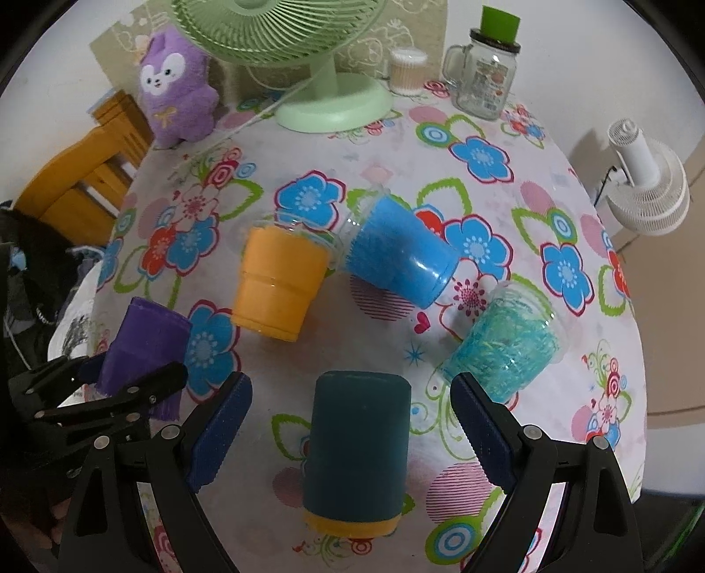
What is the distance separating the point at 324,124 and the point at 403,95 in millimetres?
153

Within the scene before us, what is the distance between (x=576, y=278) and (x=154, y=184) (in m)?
0.575

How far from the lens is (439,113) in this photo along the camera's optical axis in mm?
310

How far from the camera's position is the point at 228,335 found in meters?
0.224

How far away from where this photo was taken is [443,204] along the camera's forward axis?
0.833 feet

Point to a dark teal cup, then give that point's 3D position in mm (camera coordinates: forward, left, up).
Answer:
(357, 445), at (144, -4, -85)

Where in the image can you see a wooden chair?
(79, 189)

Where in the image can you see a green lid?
[501,26]

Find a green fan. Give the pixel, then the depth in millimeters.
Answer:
(331, 102), 297 millimeters

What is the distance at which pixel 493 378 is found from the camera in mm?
146

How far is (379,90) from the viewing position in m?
0.308

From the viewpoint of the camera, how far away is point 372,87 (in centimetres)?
30.8

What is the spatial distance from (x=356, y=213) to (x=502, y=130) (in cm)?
28.1

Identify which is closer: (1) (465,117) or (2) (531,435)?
(2) (531,435)

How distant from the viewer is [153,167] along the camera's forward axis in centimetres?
32.4

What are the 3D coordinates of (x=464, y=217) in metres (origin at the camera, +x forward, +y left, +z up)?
(0.248, -0.115, 0.084)

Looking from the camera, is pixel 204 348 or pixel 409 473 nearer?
pixel 409 473

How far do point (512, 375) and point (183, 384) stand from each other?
0.208 metres

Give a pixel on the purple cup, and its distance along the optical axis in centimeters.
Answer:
(141, 347), 12.9 centimeters

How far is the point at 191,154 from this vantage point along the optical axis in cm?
32.1

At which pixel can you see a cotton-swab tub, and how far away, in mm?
(407, 71), 289 mm

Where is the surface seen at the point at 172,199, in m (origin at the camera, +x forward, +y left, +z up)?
(0.289, 0.239, 0.137)

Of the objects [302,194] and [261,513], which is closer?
[261,513]
